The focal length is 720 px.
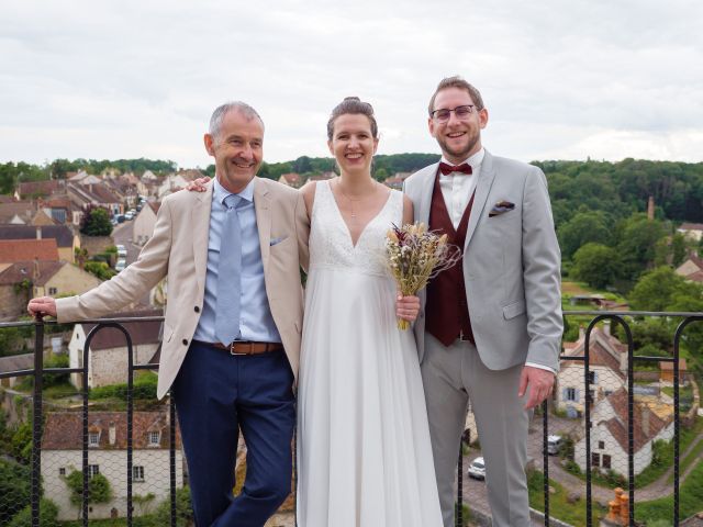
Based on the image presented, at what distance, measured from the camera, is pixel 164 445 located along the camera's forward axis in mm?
28625

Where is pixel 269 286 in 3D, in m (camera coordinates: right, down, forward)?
(-0.38, 0.11, 3.36)

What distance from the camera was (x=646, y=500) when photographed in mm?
31016

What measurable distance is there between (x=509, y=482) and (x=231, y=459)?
4.38 ft

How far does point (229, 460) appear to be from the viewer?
11.3 ft

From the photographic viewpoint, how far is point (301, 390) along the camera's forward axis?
11.6 feet

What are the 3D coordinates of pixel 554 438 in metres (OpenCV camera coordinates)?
(9.72, 8.41, 34.56)

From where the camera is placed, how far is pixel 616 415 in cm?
3038

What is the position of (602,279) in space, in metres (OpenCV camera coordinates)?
(26.59, 1.69, 76.31)

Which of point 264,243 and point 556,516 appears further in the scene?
point 556,516

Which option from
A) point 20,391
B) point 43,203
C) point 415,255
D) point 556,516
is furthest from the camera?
point 43,203

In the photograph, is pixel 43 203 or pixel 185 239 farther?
pixel 43 203

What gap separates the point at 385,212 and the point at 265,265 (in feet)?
2.33

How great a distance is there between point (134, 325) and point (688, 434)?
31226 mm

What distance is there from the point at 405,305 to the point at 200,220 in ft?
3.45

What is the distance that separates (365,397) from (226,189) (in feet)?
3.97

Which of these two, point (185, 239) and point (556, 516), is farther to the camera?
point (556, 516)

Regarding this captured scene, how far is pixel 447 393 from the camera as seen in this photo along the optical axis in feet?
11.6

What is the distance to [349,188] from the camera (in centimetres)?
373

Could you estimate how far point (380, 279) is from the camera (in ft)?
11.8

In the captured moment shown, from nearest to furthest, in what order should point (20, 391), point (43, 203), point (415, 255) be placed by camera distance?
point (415, 255)
point (20, 391)
point (43, 203)

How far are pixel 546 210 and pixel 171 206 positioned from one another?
178 cm

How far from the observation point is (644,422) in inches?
1266
